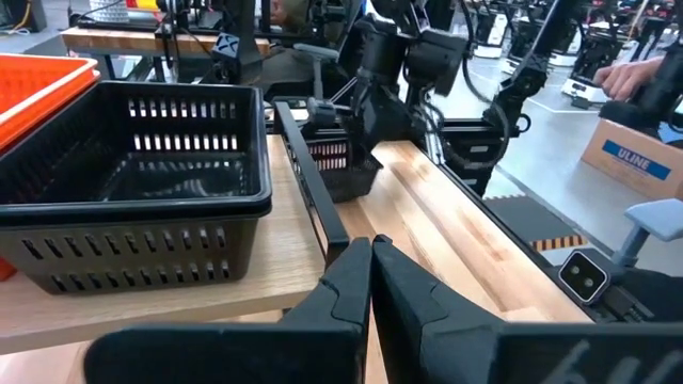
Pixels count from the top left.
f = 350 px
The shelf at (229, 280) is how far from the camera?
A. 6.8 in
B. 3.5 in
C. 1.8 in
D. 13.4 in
A. 6.8 in
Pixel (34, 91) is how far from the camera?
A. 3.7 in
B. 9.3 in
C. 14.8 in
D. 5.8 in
B. 9.3 in
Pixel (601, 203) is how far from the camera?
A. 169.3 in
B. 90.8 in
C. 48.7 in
B. 90.8 in
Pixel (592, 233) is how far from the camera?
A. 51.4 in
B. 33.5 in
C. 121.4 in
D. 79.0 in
D. 79.0 in
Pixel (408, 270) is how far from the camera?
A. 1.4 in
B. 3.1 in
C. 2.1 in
B. 3.1 in
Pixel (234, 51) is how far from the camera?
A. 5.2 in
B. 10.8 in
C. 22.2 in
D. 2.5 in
C. 22.2 in
